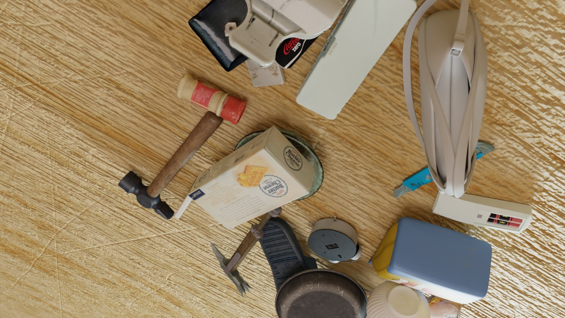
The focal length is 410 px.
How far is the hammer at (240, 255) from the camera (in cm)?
83.4
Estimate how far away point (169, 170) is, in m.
0.753
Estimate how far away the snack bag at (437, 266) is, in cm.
73.5
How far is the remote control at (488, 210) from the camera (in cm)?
65.1
